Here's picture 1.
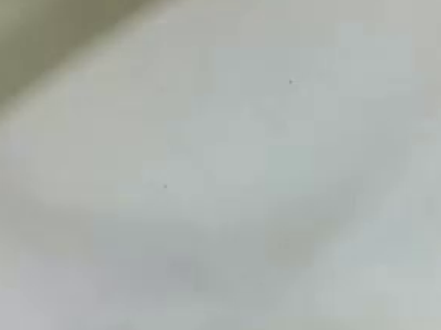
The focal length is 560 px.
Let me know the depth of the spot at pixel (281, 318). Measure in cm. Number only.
22.5
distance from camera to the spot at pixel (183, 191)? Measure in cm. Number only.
23.8
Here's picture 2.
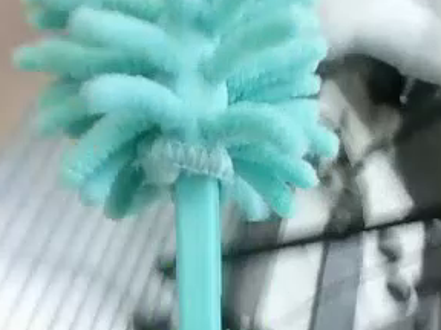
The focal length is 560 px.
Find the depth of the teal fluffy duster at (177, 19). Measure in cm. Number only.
11.8
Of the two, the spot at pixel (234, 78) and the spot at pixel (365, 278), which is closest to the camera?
spot at pixel (234, 78)
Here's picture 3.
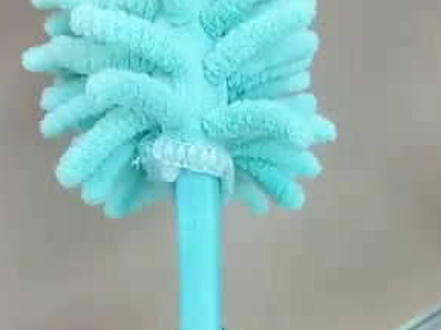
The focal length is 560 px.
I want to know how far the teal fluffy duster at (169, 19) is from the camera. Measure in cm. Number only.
11.6
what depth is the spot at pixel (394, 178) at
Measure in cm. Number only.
46.8
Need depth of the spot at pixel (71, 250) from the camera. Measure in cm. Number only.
38.0
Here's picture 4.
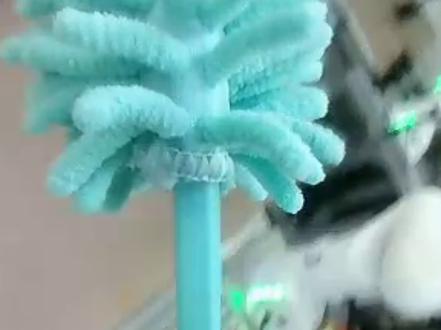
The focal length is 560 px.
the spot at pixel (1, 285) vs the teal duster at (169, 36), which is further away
spot at pixel (1, 285)
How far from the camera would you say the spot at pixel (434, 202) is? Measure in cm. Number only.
92.1
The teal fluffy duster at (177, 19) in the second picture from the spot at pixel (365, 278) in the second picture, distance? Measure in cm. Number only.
114.6
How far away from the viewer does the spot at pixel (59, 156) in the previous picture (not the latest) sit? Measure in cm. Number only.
36.8
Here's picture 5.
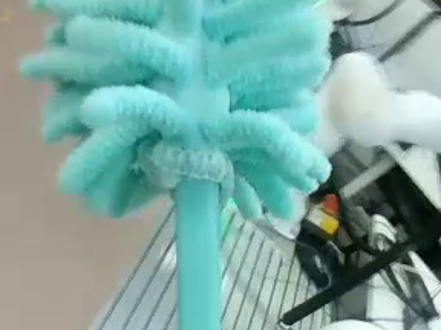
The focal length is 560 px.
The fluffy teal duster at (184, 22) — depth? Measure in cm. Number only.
11.2
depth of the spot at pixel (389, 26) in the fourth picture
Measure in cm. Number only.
214.3
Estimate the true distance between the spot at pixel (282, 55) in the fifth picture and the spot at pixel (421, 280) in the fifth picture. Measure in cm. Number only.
139.2
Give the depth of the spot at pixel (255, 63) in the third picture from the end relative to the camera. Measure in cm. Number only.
12.3
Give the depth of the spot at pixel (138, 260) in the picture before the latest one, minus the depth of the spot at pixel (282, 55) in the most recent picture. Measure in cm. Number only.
58.1
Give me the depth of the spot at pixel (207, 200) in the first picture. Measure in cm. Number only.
23.7
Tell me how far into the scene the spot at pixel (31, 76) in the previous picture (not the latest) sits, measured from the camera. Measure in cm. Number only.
66.6
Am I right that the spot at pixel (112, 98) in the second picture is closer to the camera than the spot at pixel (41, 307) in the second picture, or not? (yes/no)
Yes.
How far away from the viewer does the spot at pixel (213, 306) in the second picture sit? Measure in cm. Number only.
12.4
